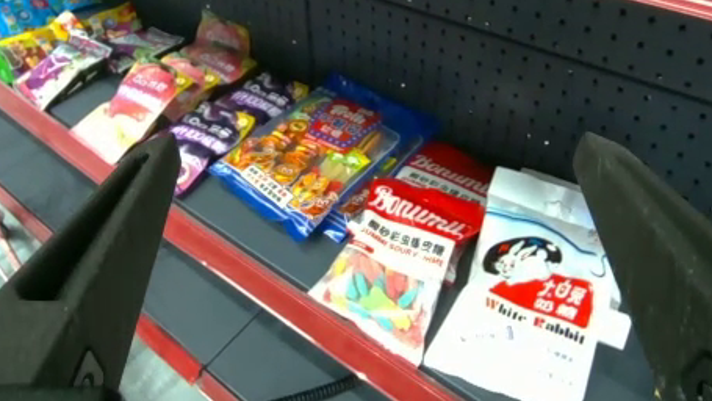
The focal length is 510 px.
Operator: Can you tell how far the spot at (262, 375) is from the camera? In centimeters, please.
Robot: The depth is 89.7 centimeters.
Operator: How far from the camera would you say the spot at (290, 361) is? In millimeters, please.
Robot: Maybe 909 millimeters.
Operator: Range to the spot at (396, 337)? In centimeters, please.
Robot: I'd say 49.0 centimeters.
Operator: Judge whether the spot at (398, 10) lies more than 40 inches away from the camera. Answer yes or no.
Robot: no
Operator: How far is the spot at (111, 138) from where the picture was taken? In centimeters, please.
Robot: Depth: 68.2 centimeters.
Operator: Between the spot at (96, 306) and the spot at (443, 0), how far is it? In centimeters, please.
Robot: About 56.5 centimeters apart.
